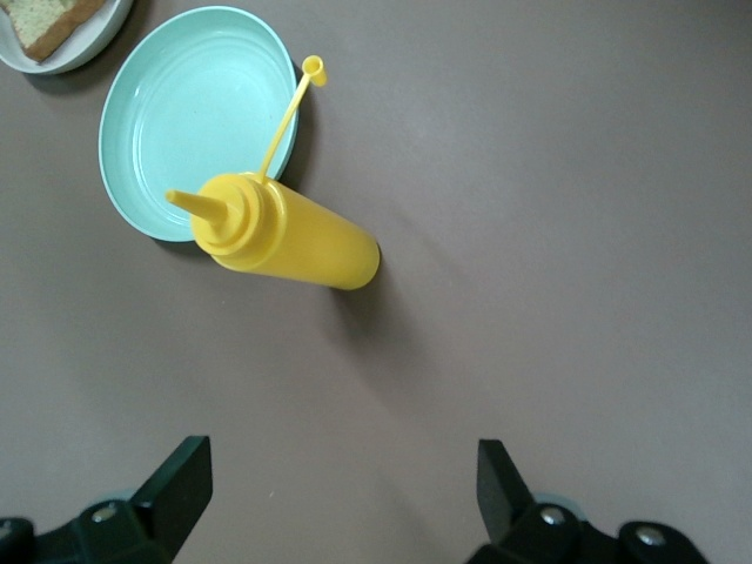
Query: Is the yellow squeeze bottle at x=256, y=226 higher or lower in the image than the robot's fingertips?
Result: higher
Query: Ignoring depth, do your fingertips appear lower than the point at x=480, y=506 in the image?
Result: no
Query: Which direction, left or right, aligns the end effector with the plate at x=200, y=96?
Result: left
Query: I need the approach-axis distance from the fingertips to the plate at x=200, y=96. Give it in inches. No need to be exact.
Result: 10
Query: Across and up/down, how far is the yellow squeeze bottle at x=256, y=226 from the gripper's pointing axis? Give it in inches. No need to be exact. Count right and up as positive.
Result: -2, 3
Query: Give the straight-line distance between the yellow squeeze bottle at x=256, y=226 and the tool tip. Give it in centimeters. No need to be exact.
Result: 10
